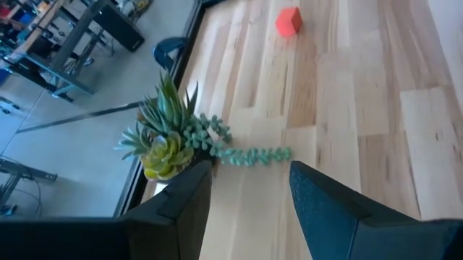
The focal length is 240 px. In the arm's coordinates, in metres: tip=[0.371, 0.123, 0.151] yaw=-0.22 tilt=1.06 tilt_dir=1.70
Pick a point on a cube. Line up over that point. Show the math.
Cube: at (288, 22)
Going straight down, the gripper lands at: (332, 235)
Offset right in the picture ~ 0.013 m (measured in the arm's xy plane; from this camera angle, the point appears left of the landing spot)
Offset up in the picture ~ 0.309 m
Picture right, in the arm's axes = (cos(yaw), sin(yaw)) = (cos(-0.22), sin(-0.22)) = (0.976, -0.218)
Picture up, in the arm's axes = (-sin(yaw), cos(yaw)) = (0.218, 0.976)
Move = offset right * picture right + offset up * picture up = 0.013 * (0.976, -0.218) + 0.309 * (0.218, 0.976) = (0.080, 0.299) m
New position = tip + move = (0.371, 0.123) + (0.080, 0.299) = (0.451, 0.422) m
Length of the move = sqrt(0.080**2 + 0.299**2) = 0.310 m
Lined up to begin with (within 0.02 m)? 0.310 >= 0.02, so no
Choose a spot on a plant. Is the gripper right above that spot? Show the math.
Plant: at (166, 159)
Going straight down, the gripper lands at: (332, 235)
Offset right in the picture ~ -0.154 m
Offset up in the picture ~ 0.088 m
Picture right, in the arm's axes = (cos(yaw), sin(yaw)) = (cos(-0.22), sin(-0.22)) = (0.976, -0.218)
Picture up, in the arm's axes = (-sin(yaw), cos(yaw)) = (0.218, 0.976)
Move = offset right * picture right + offset up * picture up = -0.154 * (0.976, -0.218) + 0.088 * (0.218, 0.976) = (-0.131, 0.119) m
New position = tip + move = (0.371, 0.123) + (-0.131, 0.119) = (0.240, 0.242) m
Length of the move = sqrt((-0.131)**2 + 0.119**2) = 0.177 m
Lined up (within 0.02 m)? 0.177 >= 0.02, so no
